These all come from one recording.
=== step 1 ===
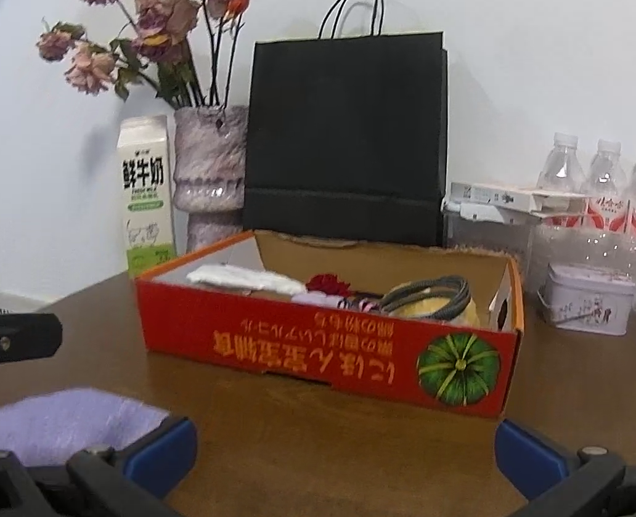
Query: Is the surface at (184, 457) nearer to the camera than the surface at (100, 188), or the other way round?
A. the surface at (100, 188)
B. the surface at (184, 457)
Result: B. the surface at (184, 457)
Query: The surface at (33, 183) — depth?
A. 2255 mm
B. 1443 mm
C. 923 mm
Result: C. 923 mm
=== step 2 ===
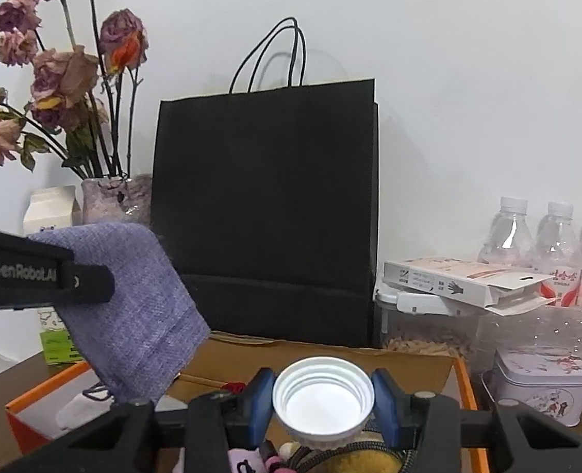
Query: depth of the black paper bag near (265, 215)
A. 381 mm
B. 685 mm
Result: A. 381 mm
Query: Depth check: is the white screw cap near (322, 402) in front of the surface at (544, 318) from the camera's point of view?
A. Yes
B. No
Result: A. Yes
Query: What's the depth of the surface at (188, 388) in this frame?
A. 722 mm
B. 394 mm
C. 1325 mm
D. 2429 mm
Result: B. 394 mm
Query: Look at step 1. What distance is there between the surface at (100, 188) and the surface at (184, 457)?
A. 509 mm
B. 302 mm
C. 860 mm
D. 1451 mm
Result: C. 860 mm
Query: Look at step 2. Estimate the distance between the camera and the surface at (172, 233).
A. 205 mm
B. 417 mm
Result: B. 417 mm
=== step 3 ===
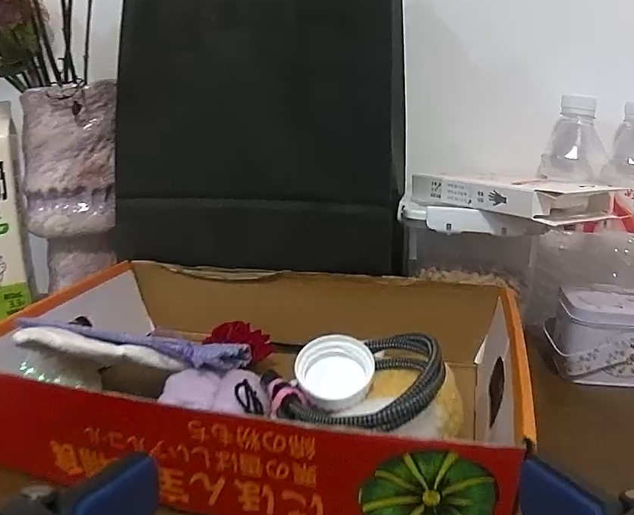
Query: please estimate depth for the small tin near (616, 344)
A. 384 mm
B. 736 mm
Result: A. 384 mm
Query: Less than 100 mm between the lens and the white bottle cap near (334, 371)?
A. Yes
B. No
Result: B. No
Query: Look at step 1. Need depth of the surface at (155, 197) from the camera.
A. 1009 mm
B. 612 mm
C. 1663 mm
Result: B. 612 mm
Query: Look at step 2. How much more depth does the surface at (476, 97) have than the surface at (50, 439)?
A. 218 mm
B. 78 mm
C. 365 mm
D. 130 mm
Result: A. 218 mm
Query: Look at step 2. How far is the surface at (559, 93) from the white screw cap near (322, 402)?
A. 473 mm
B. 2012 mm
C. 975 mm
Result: A. 473 mm
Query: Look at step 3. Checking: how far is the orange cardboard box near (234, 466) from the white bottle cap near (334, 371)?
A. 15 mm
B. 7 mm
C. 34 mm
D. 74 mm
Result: D. 74 mm
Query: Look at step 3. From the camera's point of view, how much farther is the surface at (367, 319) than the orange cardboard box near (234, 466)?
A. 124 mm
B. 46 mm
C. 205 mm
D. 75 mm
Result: C. 205 mm
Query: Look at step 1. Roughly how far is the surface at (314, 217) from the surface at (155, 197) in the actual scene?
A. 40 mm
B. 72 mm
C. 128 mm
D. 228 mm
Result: D. 228 mm
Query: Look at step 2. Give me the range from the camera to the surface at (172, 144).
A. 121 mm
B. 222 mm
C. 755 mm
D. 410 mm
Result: D. 410 mm
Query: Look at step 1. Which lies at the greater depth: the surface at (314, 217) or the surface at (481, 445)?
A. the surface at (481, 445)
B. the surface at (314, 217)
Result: B. the surface at (314, 217)
